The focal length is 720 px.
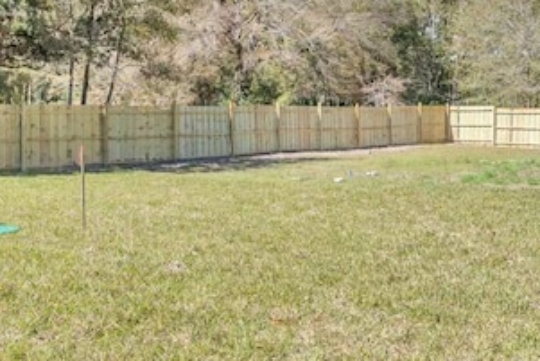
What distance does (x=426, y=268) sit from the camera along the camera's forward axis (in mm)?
5011

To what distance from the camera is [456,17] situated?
27487 mm

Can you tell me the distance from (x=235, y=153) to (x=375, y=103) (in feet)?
35.5

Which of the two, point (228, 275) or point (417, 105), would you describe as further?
point (417, 105)

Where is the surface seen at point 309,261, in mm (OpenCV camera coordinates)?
(293, 578, 5269)

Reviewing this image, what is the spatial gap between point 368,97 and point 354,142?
6.44 m

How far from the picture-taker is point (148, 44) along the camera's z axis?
22.7 metres

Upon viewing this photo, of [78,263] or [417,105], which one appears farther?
[417,105]

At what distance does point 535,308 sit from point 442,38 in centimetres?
2835

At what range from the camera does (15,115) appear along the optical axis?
14.9m

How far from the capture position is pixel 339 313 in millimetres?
3966

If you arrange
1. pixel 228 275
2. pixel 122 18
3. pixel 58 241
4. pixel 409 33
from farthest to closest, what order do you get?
pixel 409 33
pixel 122 18
pixel 58 241
pixel 228 275

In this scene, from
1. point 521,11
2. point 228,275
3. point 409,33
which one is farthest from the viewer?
point 409,33

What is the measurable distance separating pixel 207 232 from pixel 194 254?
0.94 m

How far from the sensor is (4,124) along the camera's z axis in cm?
1469

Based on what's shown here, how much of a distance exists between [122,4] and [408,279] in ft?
49.4

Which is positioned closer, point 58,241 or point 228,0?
point 58,241

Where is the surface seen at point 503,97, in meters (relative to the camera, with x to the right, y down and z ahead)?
(8.38, -2.95, 25.07)

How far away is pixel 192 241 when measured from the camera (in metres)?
6.01

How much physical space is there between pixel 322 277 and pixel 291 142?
675 inches

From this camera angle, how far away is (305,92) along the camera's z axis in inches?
1058

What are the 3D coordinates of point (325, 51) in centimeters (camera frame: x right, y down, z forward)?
(202, -467, 2575)

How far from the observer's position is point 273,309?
13.3 feet
